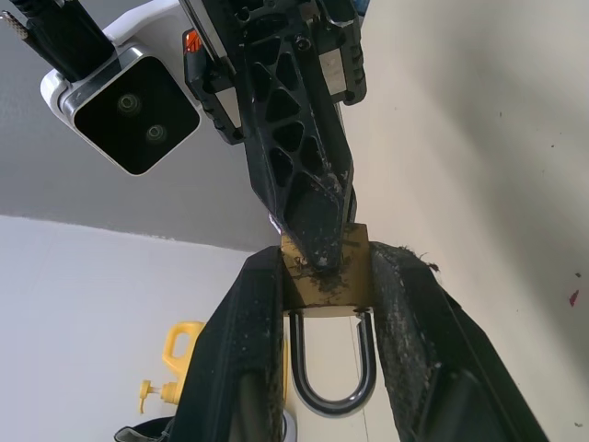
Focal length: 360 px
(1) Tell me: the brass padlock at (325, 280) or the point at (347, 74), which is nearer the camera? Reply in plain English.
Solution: For the brass padlock at (325, 280) versus the point at (347, 74), closer to the camera is the brass padlock at (325, 280).
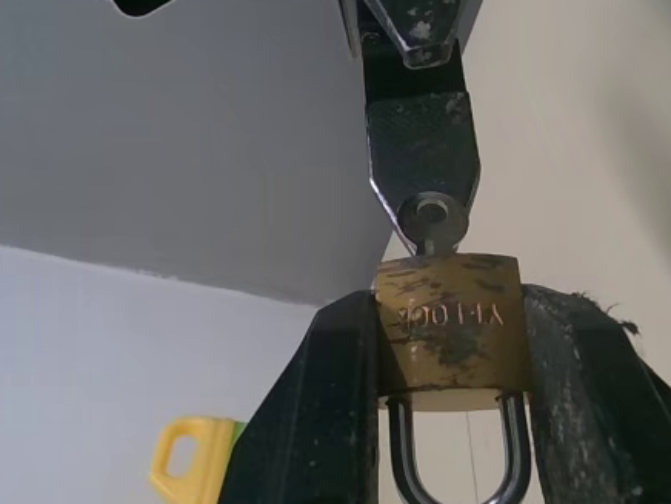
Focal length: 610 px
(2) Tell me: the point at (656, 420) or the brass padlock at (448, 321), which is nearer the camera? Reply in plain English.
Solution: For the point at (656, 420) versus the brass padlock at (448, 321), closer to the camera is the point at (656, 420).
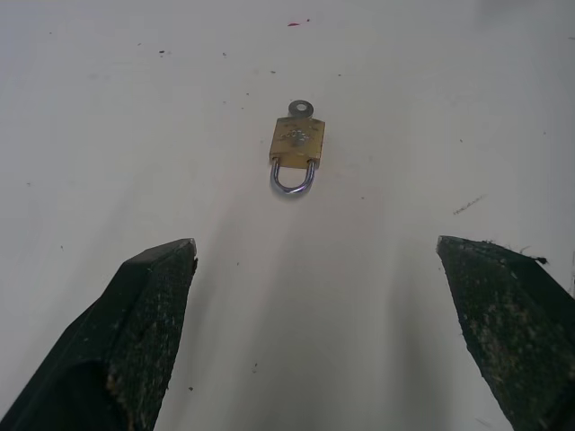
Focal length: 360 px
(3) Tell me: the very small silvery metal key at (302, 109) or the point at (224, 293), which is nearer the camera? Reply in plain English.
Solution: For the very small silvery metal key at (302, 109) versus the point at (224, 293), closer to the camera is the point at (224, 293).
